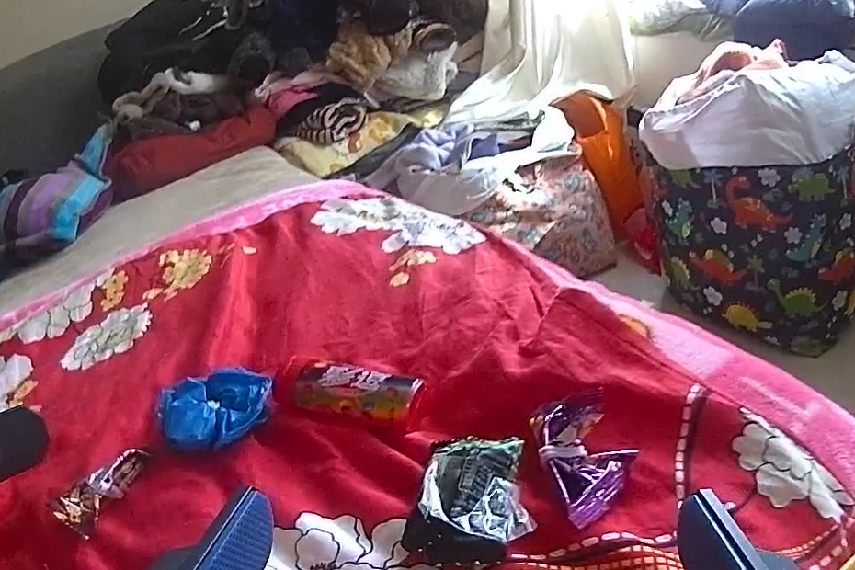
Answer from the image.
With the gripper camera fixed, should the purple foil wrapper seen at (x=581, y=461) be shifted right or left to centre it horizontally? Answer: left
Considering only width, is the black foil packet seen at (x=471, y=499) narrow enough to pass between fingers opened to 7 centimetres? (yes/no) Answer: Yes
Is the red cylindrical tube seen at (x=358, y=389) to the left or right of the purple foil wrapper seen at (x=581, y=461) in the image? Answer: left
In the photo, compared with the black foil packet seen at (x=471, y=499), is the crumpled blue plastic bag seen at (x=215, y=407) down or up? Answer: up
